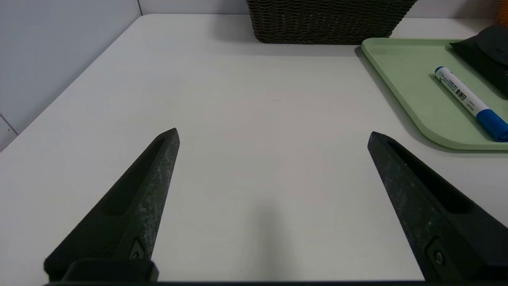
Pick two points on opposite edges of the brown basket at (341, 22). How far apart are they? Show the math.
Physical size ≈ 23.8 cm
Opposite edges: (252, 22), (399, 22)
Size in the image = 399 − 252 = 147 px
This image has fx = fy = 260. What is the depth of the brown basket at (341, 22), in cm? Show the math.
Depth = focal length × physical size ÷ size in the image = 260 × 23.8 ÷ 147 = 42.1 cm
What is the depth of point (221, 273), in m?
0.168
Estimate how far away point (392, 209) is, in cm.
20.4
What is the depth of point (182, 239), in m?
0.185
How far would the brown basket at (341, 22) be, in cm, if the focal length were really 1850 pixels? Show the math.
Depth = focal length × physical size ÷ size in the image = 1850 × 23.8 ÷ 147 = 299.5 cm
